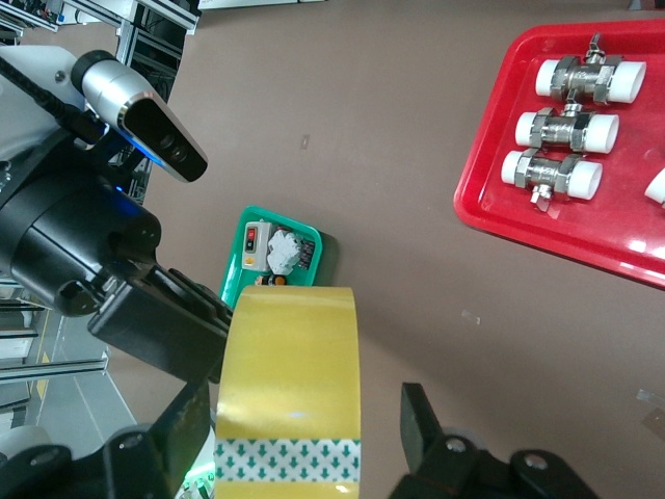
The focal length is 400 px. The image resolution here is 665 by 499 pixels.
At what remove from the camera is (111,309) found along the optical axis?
8.33 inches

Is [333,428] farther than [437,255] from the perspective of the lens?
No

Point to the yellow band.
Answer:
(292, 359)

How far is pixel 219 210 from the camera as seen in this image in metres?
1.015

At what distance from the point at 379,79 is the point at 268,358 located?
0.654m

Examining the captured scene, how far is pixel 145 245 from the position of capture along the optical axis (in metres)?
0.289

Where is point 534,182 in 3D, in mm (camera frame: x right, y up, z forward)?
(239, 82, 479)

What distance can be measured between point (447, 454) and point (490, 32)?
0.636 metres

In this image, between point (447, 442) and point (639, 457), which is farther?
point (639, 457)

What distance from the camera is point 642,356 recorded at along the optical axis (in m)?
0.425

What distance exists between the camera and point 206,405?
0.151m

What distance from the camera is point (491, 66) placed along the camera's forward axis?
57.6 cm

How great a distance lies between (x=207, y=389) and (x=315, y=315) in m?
0.056

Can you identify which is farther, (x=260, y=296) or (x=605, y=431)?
(x=605, y=431)

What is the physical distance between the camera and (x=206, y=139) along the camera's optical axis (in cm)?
110.7

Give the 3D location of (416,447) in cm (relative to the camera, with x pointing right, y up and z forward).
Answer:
(2.5, -6.1, 12.4)

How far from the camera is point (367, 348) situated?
66.6 centimetres

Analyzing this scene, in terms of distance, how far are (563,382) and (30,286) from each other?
20.76 inches
